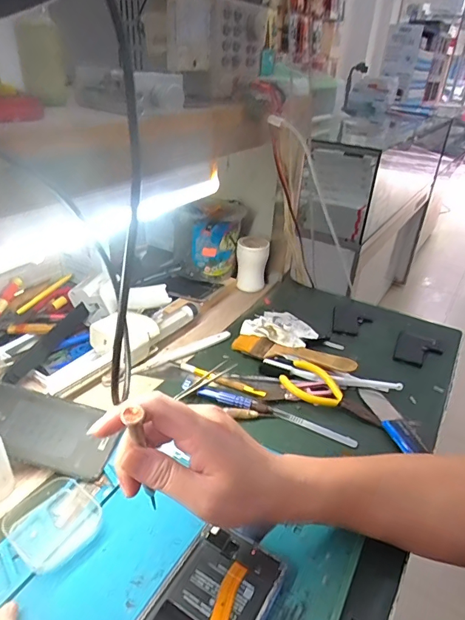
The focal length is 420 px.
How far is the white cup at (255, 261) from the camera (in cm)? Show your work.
Edges: (252, 236), (252, 292)
Actual size across the line of sight ≈ 9.6 cm
Size in the image = 292 - 236 = 56 px
Distance = focal length × actual size / size in the image = 420 × 9.6 / 56 = 72.0 cm
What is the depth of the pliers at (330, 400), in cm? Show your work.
Edges: (280, 377), (381, 425)
Actual size across the line of sight ≈ 13.1 cm
Size in the image = √((381 - 280)² + (425 - 377)²) = 112 px
Distance = focal length × actual size / size in the image = 420 × 13.1 / 112 = 49.1 cm
